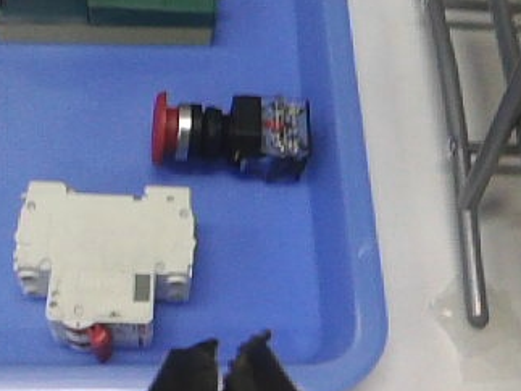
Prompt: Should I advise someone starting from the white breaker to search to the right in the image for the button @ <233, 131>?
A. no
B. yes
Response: B. yes

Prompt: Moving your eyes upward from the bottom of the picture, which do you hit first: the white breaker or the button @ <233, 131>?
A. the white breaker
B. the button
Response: A. the white breaker

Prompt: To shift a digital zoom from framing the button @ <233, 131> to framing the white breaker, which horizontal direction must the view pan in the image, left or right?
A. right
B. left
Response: B. left

